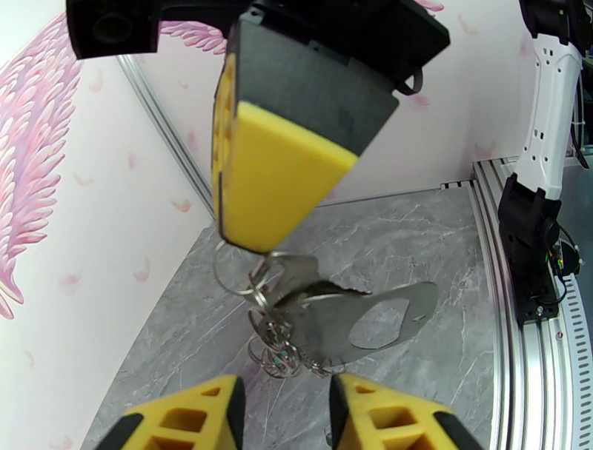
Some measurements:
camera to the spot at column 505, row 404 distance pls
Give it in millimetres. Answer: 243 mm, roughly.
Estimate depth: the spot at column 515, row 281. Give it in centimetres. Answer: Depth: 34.8 cm.
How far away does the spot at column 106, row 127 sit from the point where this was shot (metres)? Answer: It's 0.644 m away.
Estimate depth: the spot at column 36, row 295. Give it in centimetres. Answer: It's about 44.8 cm away.
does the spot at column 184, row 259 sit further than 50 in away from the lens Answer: No
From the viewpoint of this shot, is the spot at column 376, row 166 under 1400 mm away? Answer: Yes
